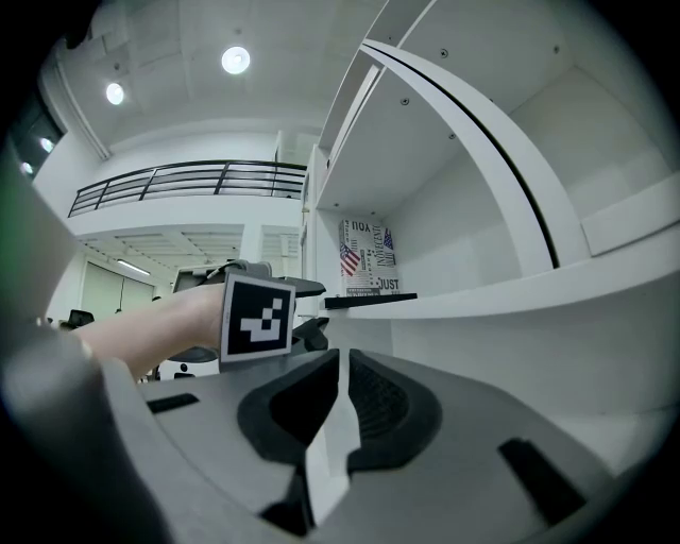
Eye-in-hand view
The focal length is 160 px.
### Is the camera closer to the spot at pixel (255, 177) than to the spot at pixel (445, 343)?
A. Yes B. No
B.

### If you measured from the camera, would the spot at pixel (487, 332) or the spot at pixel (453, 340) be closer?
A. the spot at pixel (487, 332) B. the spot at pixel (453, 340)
A.

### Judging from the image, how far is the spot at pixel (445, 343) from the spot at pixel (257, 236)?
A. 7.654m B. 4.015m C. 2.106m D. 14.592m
C.

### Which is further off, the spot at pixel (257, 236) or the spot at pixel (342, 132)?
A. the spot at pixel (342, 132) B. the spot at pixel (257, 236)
B.

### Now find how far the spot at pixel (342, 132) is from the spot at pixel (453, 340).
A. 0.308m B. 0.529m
B.

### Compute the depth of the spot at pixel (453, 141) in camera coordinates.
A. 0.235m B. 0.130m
A.

